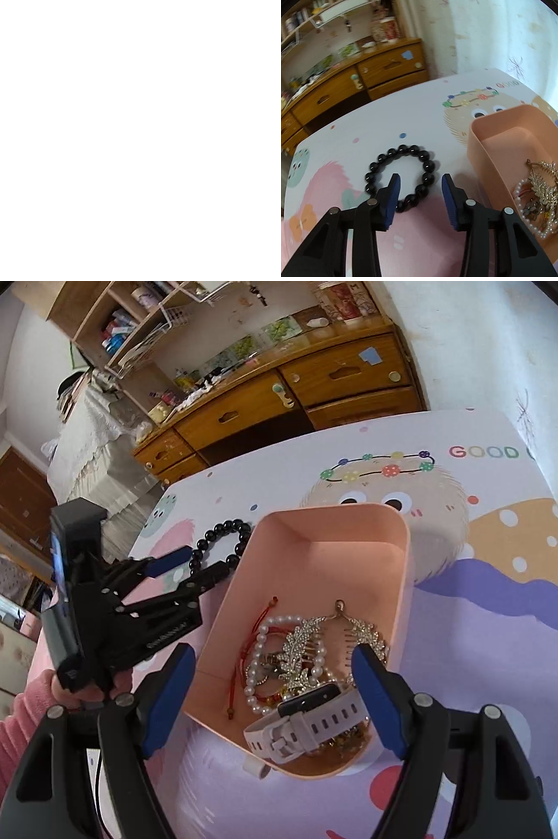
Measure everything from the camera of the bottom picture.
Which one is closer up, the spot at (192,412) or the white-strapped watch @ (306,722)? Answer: the white-strapped watch @ (306,722)
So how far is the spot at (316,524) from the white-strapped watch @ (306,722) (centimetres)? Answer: 15.5 centimeters
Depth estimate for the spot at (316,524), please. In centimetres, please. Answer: 21.6 centimeters
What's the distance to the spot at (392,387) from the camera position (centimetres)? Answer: 54.8 centimeters
